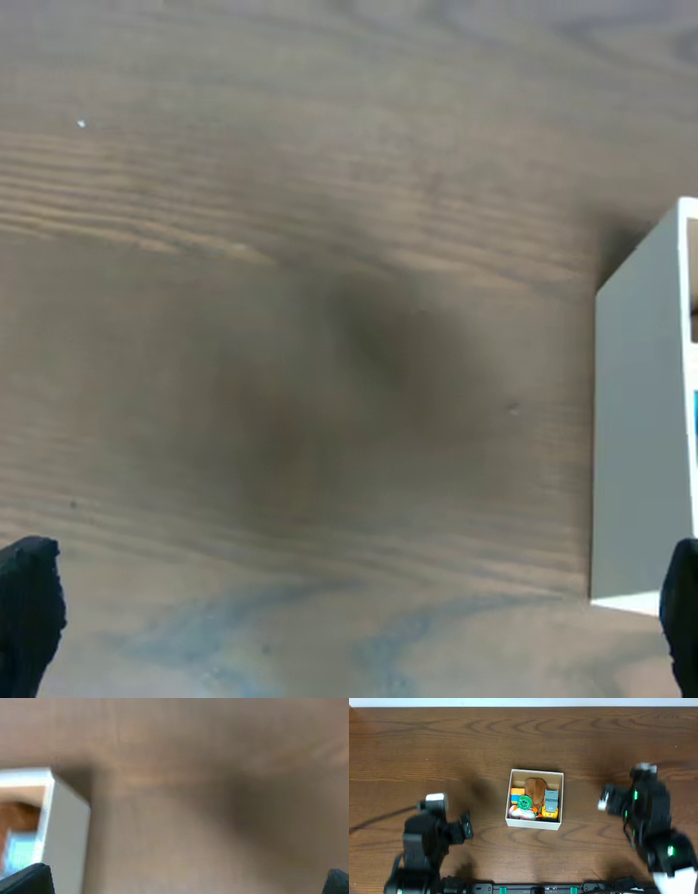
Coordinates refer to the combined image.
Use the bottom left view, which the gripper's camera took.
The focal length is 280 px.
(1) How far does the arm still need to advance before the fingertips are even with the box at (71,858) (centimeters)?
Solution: 17.7 cm.
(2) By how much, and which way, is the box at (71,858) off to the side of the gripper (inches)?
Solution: Left: 4.9 in.
